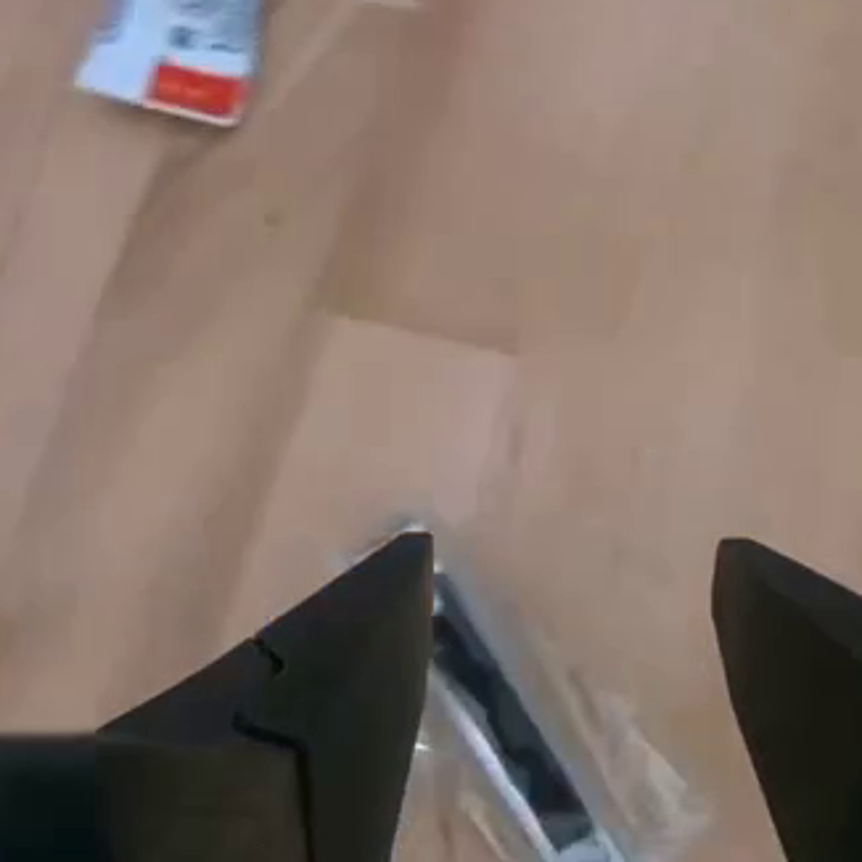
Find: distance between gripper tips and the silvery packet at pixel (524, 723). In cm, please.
The distance from the fingertips to the silvery packet at pixel (524, 723) is 6.2 cm.
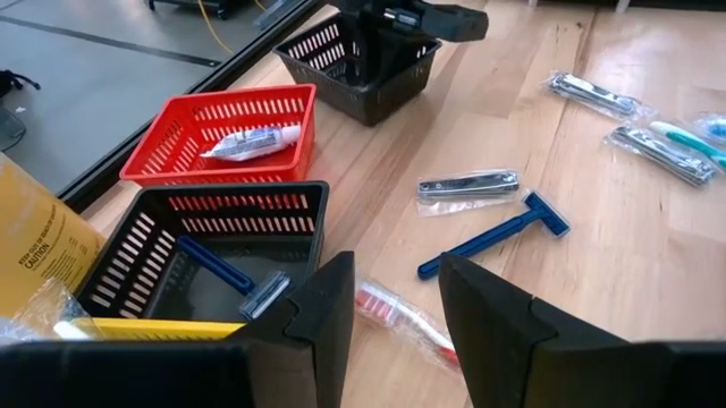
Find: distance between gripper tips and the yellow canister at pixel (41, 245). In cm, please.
The distance from the fingertips to the yellow canister at pixel (41, 245) is 25.1 cm.
